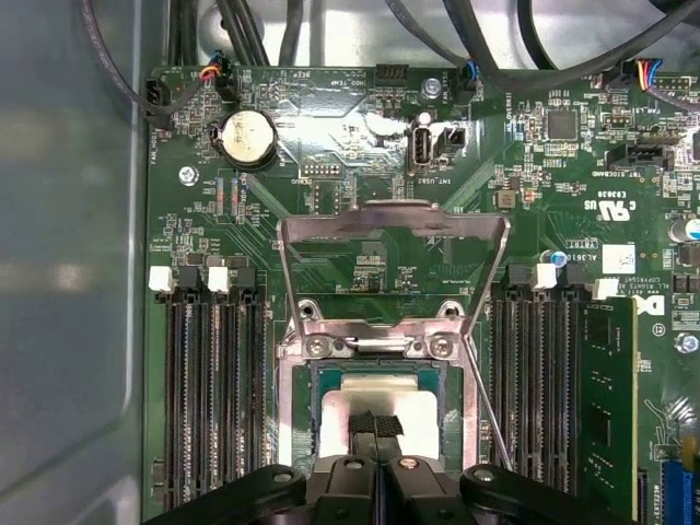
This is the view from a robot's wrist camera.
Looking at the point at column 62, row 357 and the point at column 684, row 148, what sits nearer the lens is the point at column 62, row 357.
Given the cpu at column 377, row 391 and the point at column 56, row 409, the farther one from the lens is the cpu at column 377, row 391.
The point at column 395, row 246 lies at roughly 169 millimetres from the camera.
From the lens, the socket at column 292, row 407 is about 165 millimetres away.
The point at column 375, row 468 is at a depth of 116 millimetres.
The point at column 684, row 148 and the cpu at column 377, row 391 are 155 millimetres apart.
